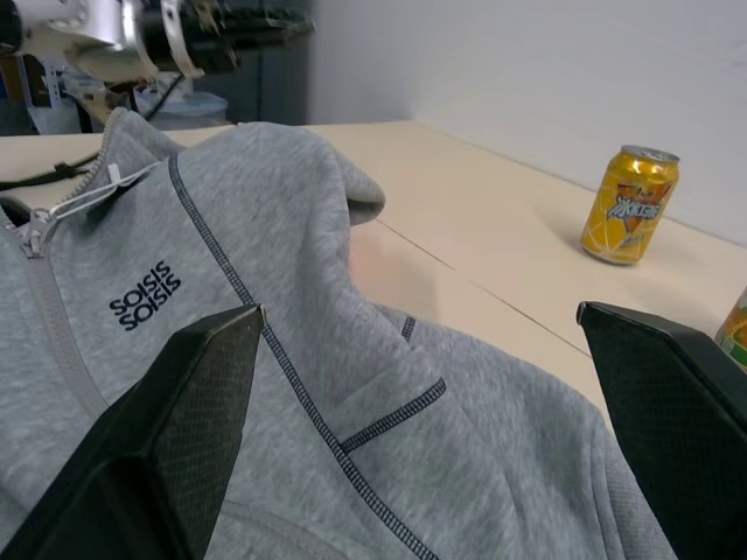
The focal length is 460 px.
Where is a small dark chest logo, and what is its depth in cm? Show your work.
Location: (152, 292)
Endpoints: (119, 319), (173, 274)
Apparent span = sqrt((173 - 119)^2 + (319 - 274)^2) = 70 px
Real span: about 3.6 cm
Distance = focal length * real span / apparent span = 460 * 3.6 / 70 = 23.7 cm
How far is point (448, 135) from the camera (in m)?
0.832
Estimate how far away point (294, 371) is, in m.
0.213
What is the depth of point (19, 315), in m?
0.214
